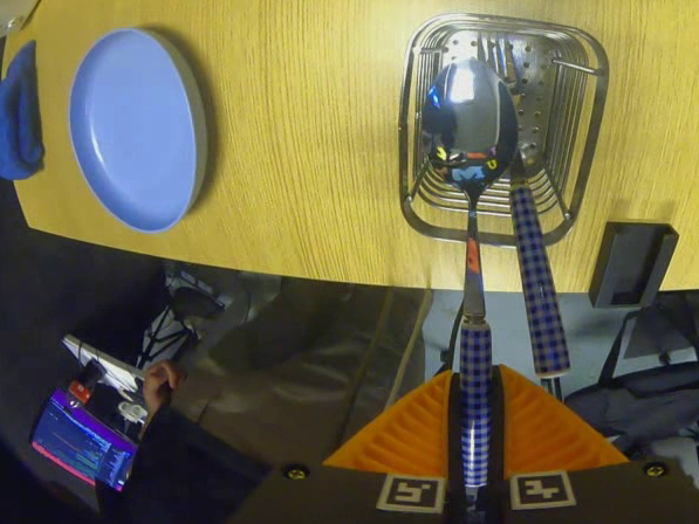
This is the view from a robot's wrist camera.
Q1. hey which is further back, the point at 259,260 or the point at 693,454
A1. The point at 693,454.

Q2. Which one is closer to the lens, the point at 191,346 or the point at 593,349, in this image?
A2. The point at 593,349.

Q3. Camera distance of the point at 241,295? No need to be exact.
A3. Around 1.48 m.

